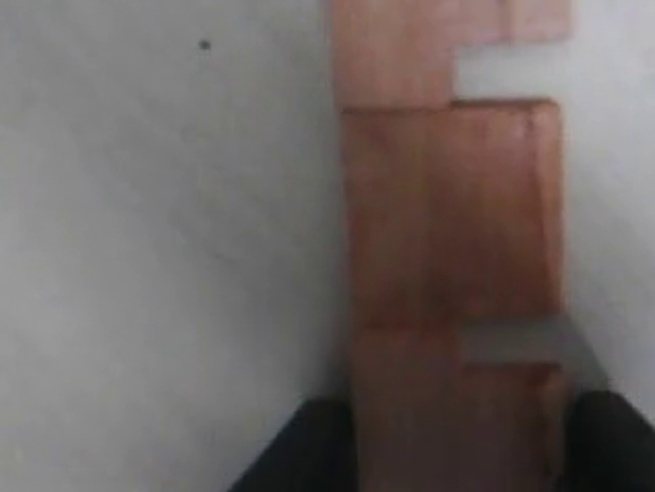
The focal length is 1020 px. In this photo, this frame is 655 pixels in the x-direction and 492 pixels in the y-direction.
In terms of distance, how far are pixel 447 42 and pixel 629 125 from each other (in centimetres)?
2.3

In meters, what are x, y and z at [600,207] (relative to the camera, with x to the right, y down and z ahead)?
(0.032, -0.004, 0.116)

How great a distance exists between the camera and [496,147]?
0.365 feet

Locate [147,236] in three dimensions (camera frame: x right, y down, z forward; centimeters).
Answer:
(-2.0, -0.1, 11.8)

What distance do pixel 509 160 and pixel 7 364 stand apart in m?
0.063

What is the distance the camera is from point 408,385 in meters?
0.120

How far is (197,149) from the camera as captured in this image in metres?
0.115

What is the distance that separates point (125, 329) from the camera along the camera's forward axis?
121 mm

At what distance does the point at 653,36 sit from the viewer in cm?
11.0

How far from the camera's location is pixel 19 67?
11.2 centimetres

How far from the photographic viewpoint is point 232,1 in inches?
4.32

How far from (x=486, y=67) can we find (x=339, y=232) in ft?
0.082

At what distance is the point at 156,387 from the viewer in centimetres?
12.3

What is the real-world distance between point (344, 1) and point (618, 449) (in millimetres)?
54

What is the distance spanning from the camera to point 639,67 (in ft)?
0.364

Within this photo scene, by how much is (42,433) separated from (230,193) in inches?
1.47

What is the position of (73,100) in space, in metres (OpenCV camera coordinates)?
(-0.027, -0.016, 0.113)
